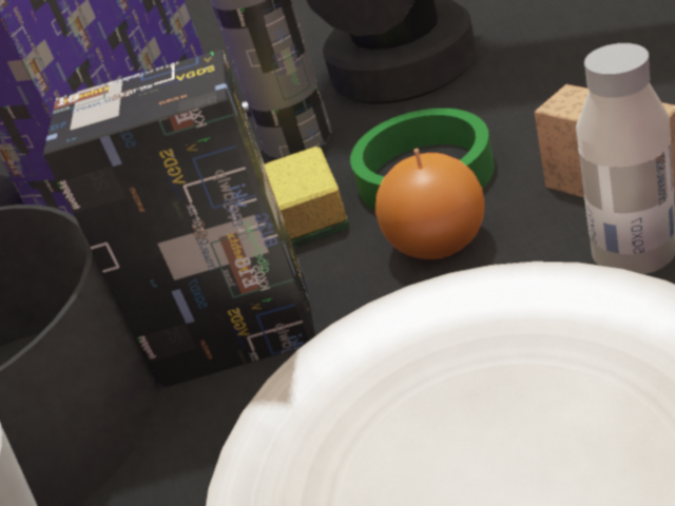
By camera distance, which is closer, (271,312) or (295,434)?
(295,434)

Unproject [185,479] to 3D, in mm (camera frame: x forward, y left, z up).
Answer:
(485, 76, -113)

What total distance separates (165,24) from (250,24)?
0.14 m

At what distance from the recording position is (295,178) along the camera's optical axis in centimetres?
62.3

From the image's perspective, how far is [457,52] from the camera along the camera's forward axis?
72.9 cm

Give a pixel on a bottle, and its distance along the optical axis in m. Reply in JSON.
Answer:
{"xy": [627, 162], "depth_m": 0.475}

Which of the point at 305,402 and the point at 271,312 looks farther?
the point at 271,312

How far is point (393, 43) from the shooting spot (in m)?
0.73

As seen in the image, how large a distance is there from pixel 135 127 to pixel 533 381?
0.741ft

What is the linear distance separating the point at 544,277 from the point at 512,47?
31.3cm

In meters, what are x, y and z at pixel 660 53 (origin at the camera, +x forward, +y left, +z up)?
(0.696, -0.235, 0.145)

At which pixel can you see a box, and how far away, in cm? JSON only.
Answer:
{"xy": [181, 217], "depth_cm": 48.2}

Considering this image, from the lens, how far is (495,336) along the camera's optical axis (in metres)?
0.49

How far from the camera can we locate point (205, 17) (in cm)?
98.1

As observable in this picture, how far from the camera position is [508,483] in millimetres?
427

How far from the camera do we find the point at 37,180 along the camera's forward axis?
2.185 ft

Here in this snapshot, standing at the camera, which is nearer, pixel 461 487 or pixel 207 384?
pixel 461 487

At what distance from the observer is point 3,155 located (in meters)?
0.66
